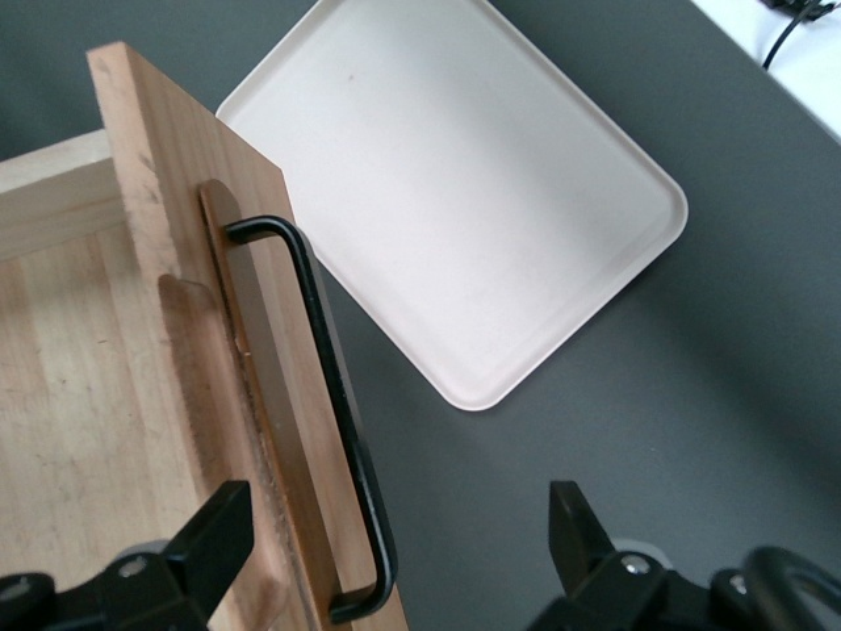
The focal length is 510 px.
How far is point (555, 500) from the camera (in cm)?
13.1
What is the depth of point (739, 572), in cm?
9.1
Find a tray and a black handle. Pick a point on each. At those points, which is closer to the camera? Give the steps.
Tray: at (471, 197), depth: about 46.2 cm
Black handle: at (351, 605), depth: about 20.3 cm
Comparison: 20.3 < 46.2
Closer: black handle
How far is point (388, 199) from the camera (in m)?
0.47
